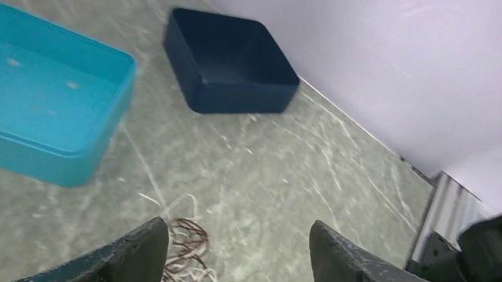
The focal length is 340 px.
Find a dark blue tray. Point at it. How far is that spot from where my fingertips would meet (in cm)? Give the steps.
Where the fingertips would meet: at (237, 225), depth ≈ 14.9 cm
Dark blue tray: at (236, 50), depth ≈ 63.1 cm
Ahead = object depth − fingertip depth = 63.1 − 14.9 = 48.2 cm
Right of the fingertips ≈ -2.1 cm
Down from the fingertips ≈ -27.4 cm
Straight-line distance = √(ahead² + right² + down²) = √(48.2² + (-2.1)² + (-27.4)²) = 55.5 cm
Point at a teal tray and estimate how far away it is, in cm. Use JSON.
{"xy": [28, 85], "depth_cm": 41.0}
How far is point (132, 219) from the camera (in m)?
0.37
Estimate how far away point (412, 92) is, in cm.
63.3
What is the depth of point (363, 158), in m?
0.60
